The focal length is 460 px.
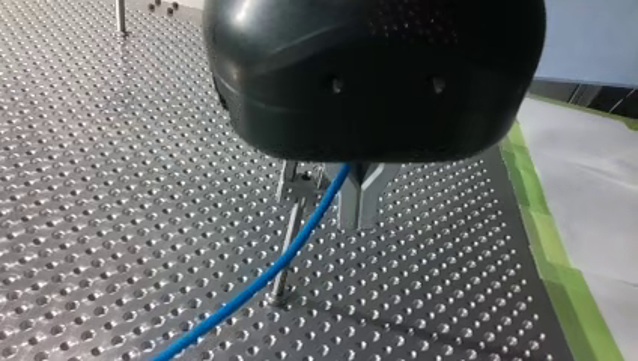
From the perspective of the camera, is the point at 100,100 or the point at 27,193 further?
the point at 100,100

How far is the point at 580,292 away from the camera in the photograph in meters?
0.448

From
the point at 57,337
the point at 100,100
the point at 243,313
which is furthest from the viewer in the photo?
the point at 100,100

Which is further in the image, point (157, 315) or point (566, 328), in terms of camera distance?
point (566, 328)

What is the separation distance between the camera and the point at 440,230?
47.2 centimetres

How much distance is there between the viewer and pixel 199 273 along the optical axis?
36.7cm

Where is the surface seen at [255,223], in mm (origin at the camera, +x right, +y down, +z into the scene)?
(-64, 27, 423)

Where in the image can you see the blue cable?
(233, 306)

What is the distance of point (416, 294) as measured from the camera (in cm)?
39.9

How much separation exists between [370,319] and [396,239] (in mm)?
102

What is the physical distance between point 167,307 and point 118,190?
139 millimetres

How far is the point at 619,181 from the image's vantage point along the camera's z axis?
2.108 feet

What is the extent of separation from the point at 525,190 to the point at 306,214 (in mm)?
294

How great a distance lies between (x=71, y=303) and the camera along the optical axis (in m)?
0.325

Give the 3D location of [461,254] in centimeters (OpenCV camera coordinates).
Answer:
(13.6, 6.0, 45.4)

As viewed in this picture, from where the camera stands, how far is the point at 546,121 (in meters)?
0.747

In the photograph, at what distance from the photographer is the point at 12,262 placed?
33.8 cm

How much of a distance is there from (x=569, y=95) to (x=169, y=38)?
722 millimetres
